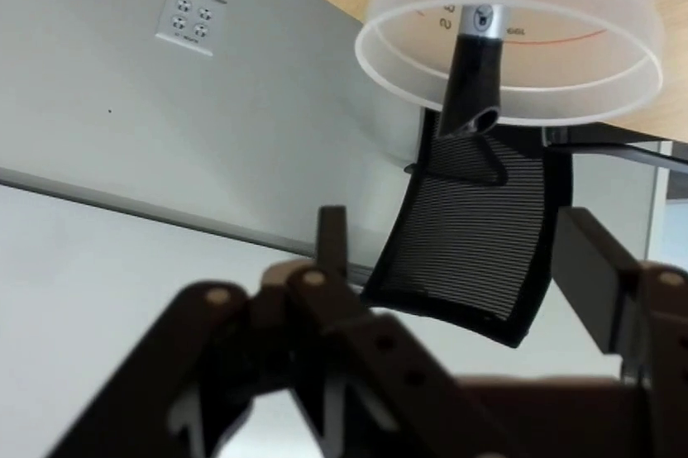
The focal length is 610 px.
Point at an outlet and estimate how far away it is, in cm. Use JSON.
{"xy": [195, 12], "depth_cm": 124.5}
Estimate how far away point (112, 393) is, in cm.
9.1
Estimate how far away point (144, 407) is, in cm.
8.7
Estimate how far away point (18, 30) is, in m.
1.10
